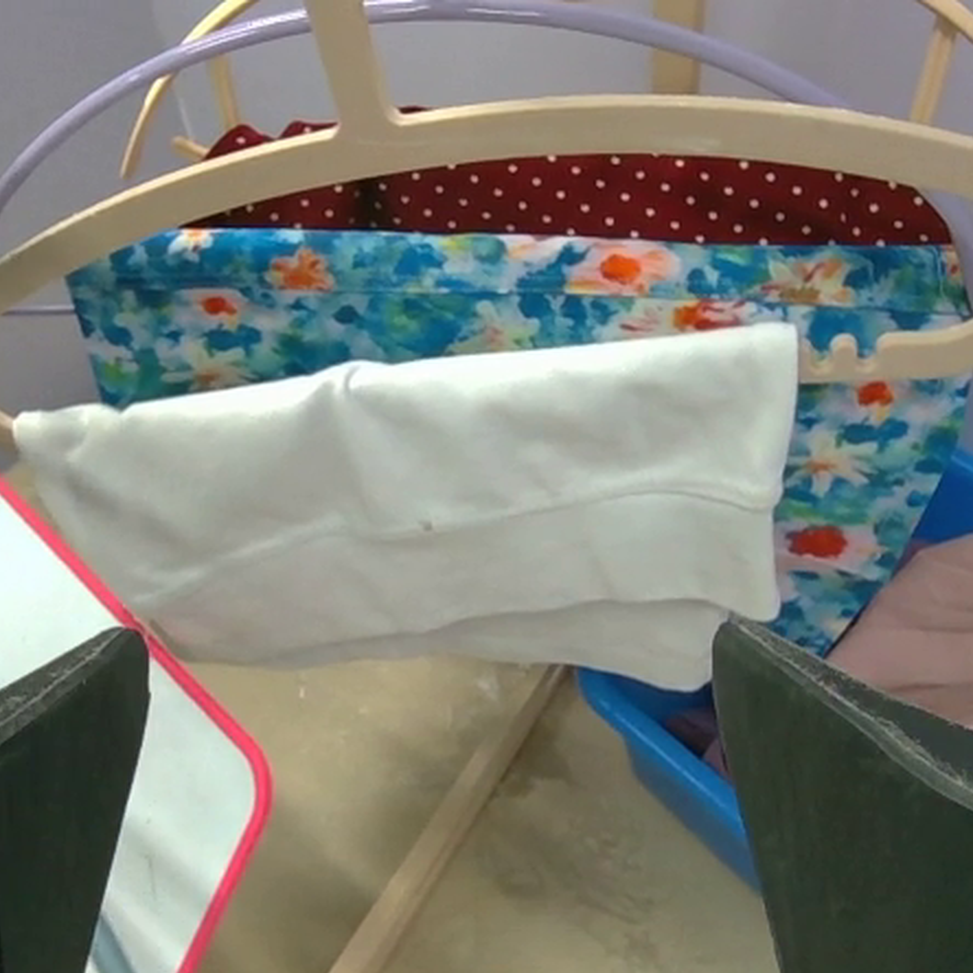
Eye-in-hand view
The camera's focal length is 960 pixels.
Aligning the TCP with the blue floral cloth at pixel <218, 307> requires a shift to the left.
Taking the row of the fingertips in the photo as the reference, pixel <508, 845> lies below it.
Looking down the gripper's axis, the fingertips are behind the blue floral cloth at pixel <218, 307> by 23.7 cm.
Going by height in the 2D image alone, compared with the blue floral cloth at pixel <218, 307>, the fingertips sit lower.
